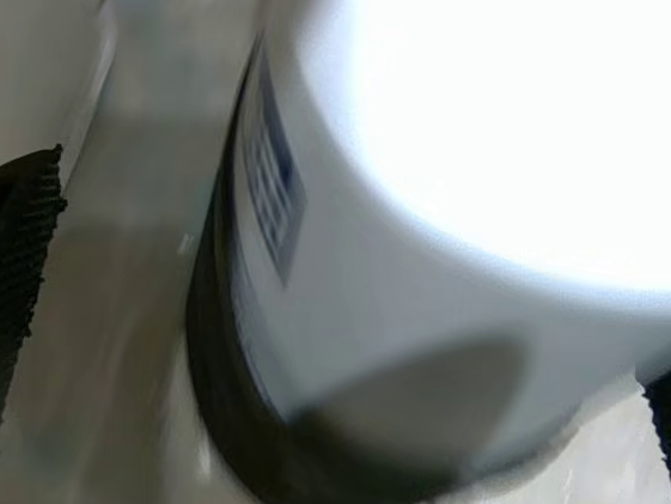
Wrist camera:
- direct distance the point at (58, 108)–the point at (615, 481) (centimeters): 27.3
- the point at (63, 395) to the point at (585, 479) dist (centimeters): 20.6
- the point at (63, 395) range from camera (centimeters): 28.0
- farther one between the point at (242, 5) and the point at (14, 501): point at (242, 5)
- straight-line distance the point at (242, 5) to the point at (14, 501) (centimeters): 25.7
